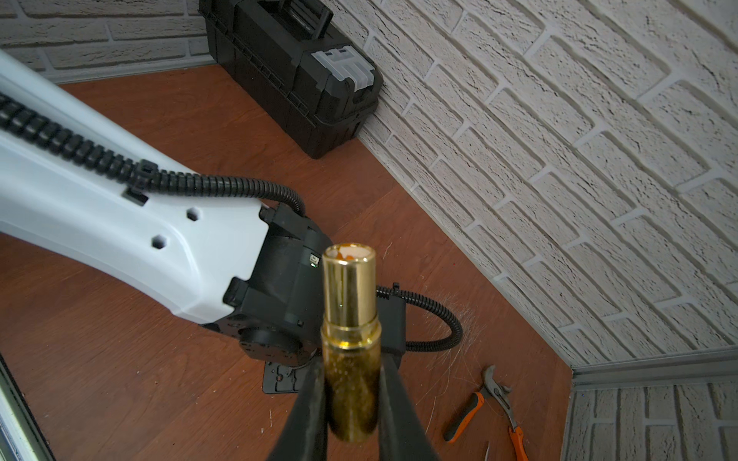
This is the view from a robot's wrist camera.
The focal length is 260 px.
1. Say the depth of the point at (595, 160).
Estimated at 452 mm.
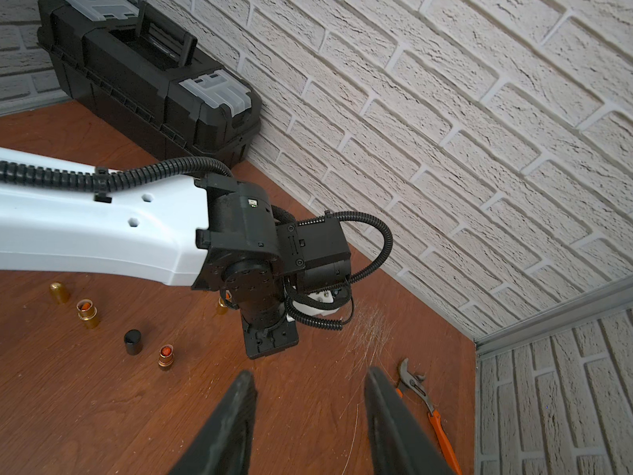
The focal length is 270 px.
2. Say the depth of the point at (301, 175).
Estimated at 710 mm.
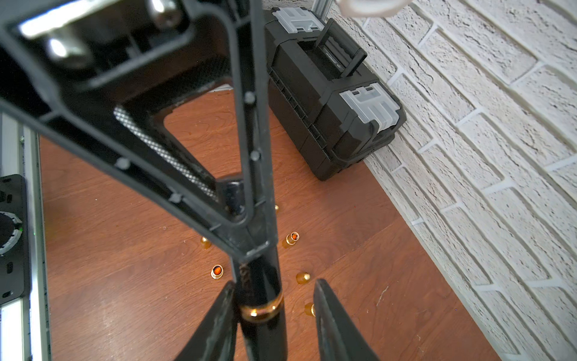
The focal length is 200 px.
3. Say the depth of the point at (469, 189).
Estimated at 430 mm.
